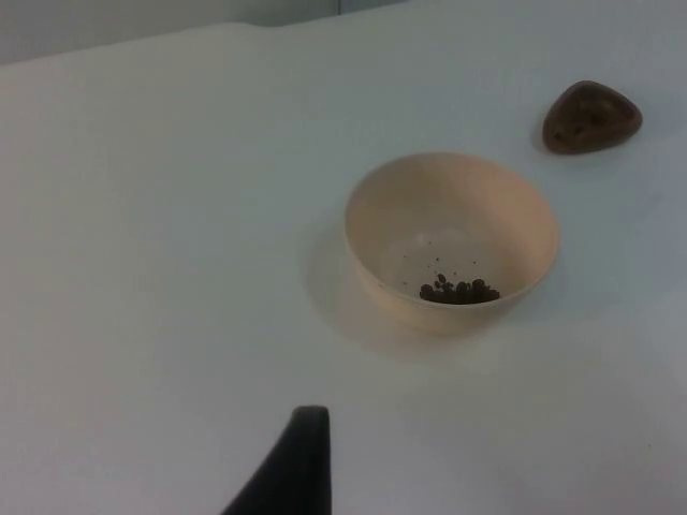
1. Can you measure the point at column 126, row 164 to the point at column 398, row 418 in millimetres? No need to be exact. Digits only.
331
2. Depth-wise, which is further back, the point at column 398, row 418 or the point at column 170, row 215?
point at column 170, row 215
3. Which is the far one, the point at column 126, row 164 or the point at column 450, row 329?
point at column 126, row 164
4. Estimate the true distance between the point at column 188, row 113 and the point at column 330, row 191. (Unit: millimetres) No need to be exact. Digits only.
171
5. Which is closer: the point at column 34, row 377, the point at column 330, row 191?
point at column 34, row 377
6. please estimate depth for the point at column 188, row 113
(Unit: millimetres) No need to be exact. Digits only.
625
